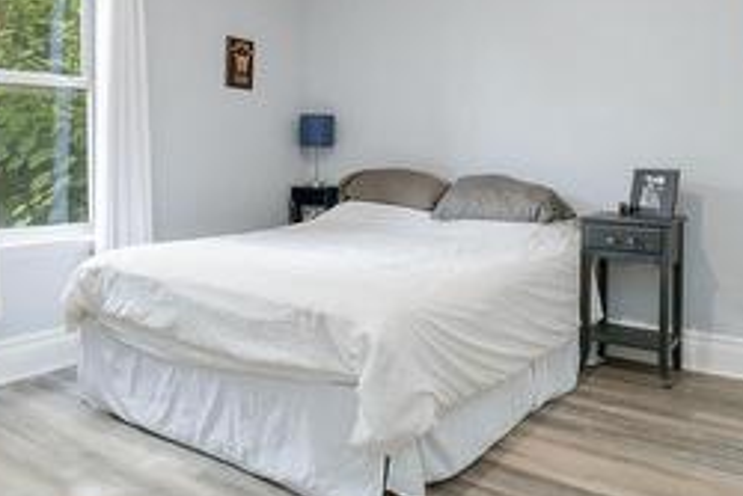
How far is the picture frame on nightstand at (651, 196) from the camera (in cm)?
315.8
